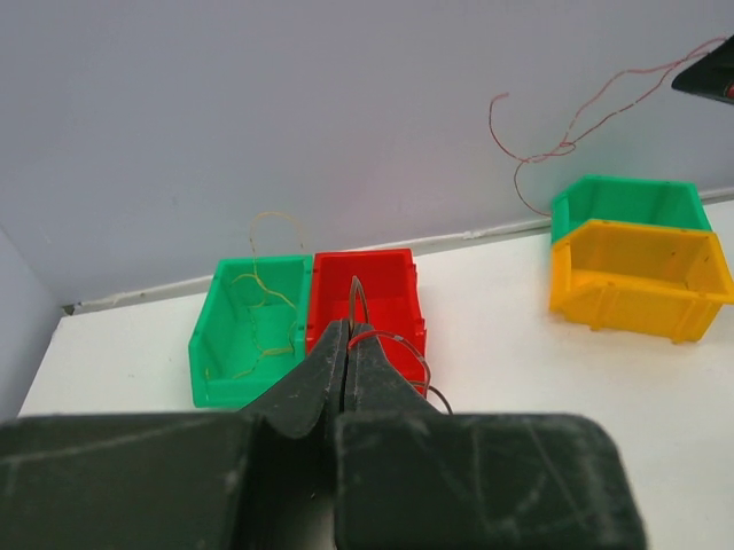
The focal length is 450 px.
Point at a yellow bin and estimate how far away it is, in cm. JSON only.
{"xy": [610, 260], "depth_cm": 58.9}
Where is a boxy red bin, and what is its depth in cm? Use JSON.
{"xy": [385, 272], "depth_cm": 56.0}
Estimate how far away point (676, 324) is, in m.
0.50
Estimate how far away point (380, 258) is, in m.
0.55
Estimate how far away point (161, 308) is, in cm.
62.1
